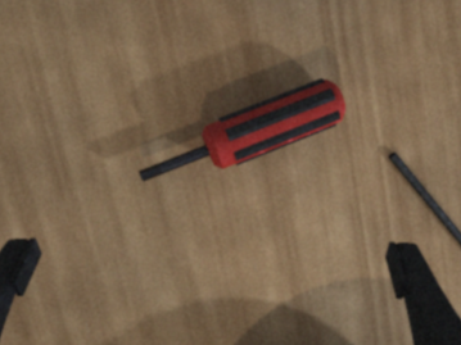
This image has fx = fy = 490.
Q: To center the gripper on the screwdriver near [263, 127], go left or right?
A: Right
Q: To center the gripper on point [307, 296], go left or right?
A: Right
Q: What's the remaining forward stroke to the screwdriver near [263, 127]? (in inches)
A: 3.7 in
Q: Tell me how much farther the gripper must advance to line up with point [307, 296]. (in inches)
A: 2.8 in
